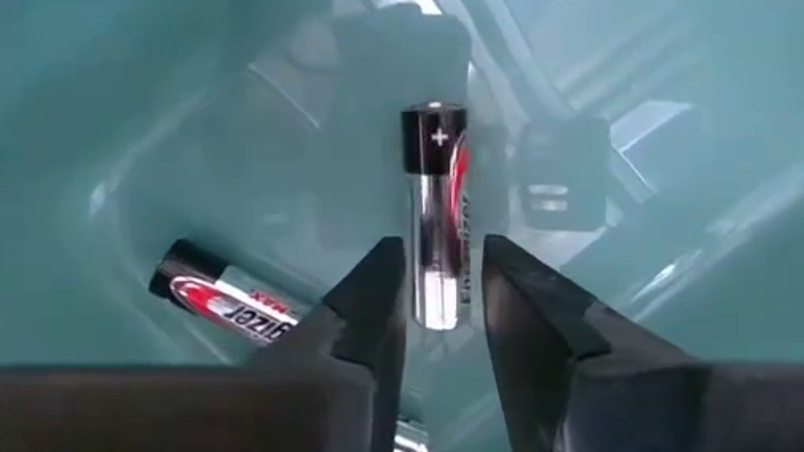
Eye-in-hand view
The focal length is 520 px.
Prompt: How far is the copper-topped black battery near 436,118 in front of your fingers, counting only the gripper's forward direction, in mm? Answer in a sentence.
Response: For the fingertips to be even with the copper-topped black battery near 436,118, the arm must advance 6 mm.

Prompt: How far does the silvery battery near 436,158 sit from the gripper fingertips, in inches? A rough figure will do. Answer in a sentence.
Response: The silvery battery near 436,158 sits 1 in from the gripper's fingertips.

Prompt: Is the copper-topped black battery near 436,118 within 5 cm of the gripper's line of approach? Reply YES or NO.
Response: YES

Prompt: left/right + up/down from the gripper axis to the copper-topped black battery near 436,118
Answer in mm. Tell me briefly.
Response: You'd move 1 mm left and 30 mm up.

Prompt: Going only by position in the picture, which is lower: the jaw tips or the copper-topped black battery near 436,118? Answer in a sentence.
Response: In the picture, the jaw tips appear lower than the copper-topped black battery near 436,118.

